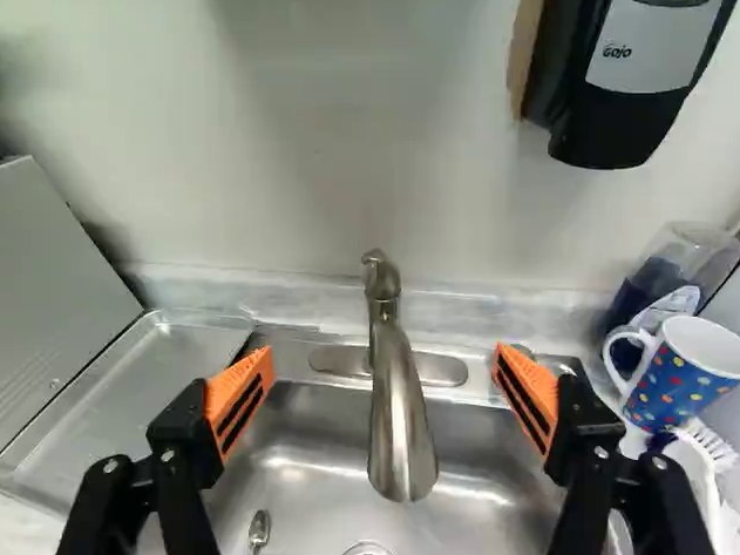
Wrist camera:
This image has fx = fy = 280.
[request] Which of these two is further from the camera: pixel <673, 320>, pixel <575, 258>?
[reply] pixel <575, 258>
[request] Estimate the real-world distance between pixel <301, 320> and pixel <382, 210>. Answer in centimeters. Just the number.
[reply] 26.7
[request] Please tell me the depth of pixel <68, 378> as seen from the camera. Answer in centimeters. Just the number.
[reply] 43.3
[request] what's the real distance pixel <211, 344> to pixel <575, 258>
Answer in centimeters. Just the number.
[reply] 61.7
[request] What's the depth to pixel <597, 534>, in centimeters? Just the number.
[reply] 7.3
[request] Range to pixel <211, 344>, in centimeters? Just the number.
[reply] 51.3
